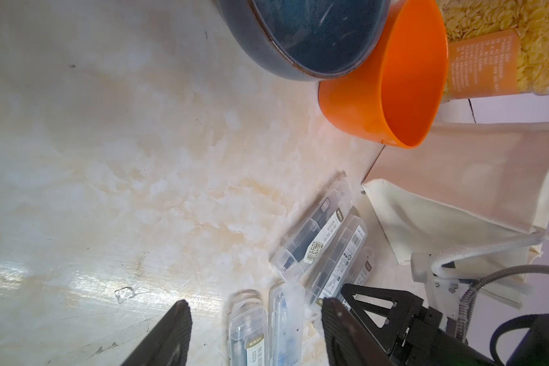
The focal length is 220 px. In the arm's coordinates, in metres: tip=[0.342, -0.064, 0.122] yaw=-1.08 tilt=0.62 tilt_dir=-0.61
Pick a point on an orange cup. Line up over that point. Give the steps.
Orange cup: at (380, 113)
Going straight down, the gripper lands at: (183, 231)
Gap right in the picture: about 0.138 m
Gap up in the picture: about 0.089 m
Picture right, in the arm's axes = (cos(yaw), sin(yaw)) = (cos(-1.08), sin(-1.08)) = (0.471, -0.882)
Picture up, in the arm's axes = (-sin(yaw), cos(yaw)) = (0.882, 0.471)
Move = gap right * picture right + gap up * picture up = 0.138 * (0.471, -0.882) + 0.089 * (0.882, 0.471) = (0.143, -0.080) m
New position = tip + move = (0.342, -0.064) + (0.143, -0.080) = (0.485, -0.144) m
Length of the move = sqrt(0.143^2 + (-0.080)^2) = 0.164 m
Already lined up (within 0.02 m)? 0.164 >= 0.02, so no
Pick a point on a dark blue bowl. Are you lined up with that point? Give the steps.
Dark blue bowl: at (309, 40)
Going straight down, the gripper lands at: (183, 231)
Gap right in the picture: about 0.110 m
Gap up in the picture: about 0.150 m
Picture right, in the arm's axes = (cos(yaw), sin(yaw)) = (cos(-1.08), sin(-1.08)) = (0.471, -0.882)
Picture up, in the arm's axes = (-sin(yaw), cos(yaw)) = (0.882, 0.471)
Move = gap right * picture right + gap up * picture up = 0.110 * (0.471, -0.882) + 0.150 * (0.882, 0.471) = (0.184, -0.026) m
New position = tip + move = (0.342, -0.064) + (0.184, -0.026) = (0.526, -0.090) m
Length of the move = sqrt(0.184^2 + (-0.026)^2) = 0.186 m
Lined up (within 0.02 m)? 0.186 >= 0.02, so no
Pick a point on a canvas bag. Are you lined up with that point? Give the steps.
Canvas bag: at (470, 188)
Going straight down, the gripper lands at: (183, 231)
Gap right in the picture: about 0.266 m
Gap up in the picture: about 0.025 m
Picture right, in the arm's axes = (cos(yaw), sin(yaw)) = (cos(-1.08), sin(-1.08)) = (0.471, -0.882)
Picture up, in the arm's axes = (-sin(yaw), cos(yaw)) = (0.882, 0.471)
Move = gap right * picture right + gap up * picture up = 0.266 * (0.471, -0.882) + 0.025 * (0.882, 0.471) = (0.147, -0.223) m
New position = tip + move = (0.342, -0.064) + (0.147, -0.223) = (0.489, -0.287) m
Length of the move = sqrt(0.147^2 + (-0.223)^2) = 0.267 m
Lined up (within 0.02 m)? 0.267 >= 0.02, so no
